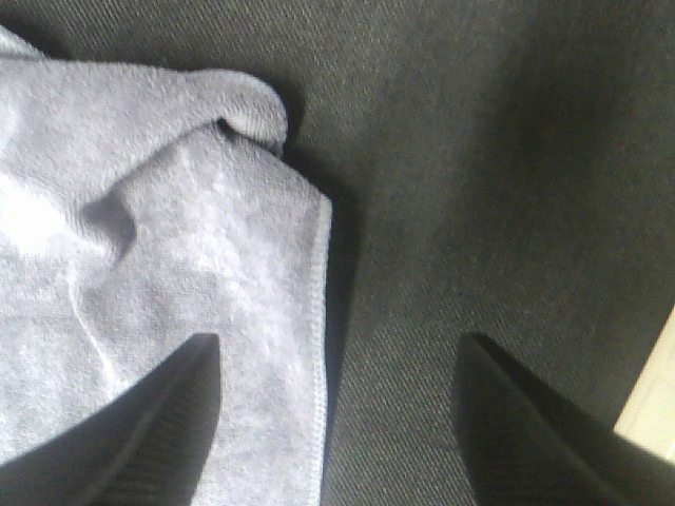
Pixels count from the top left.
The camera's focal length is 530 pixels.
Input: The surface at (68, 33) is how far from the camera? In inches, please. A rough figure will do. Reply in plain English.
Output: Measured from the camera, the surface at (68, 33) is 8 inches away.
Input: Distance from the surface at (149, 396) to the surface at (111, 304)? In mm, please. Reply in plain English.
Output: As the crow flies, the surface at (111, 304) to the surface at (149, 396) is 139 millimeters.
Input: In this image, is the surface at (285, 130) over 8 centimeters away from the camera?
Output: yes
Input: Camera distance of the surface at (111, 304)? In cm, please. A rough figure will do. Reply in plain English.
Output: From the lens, the surface at (111, 304) is about 21 centimeters away.
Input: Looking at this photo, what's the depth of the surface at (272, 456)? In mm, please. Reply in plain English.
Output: The surface at (272, 456) lies at roughly 227 millimeters from the camera.
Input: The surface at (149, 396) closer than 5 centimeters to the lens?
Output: no
